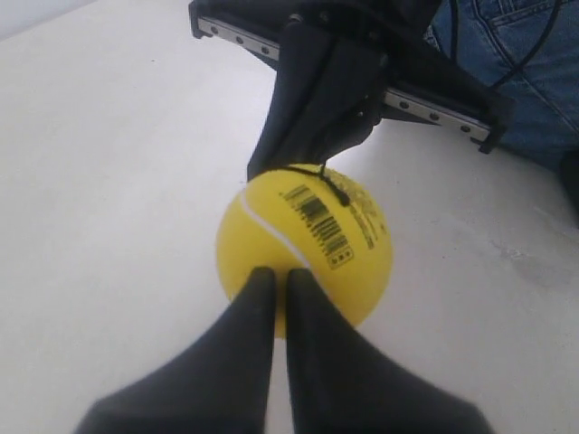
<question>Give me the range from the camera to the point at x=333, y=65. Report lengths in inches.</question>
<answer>6.8 in</answer>
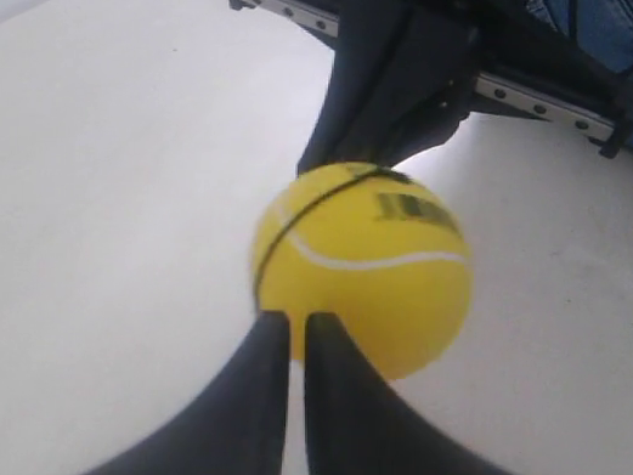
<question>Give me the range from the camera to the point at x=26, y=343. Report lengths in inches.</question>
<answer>11.9 in</answer>
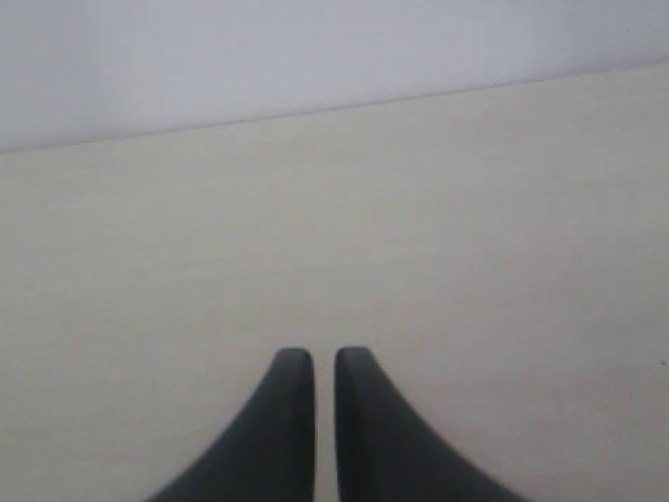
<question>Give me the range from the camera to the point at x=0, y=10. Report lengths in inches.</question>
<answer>23.7 in</answer>
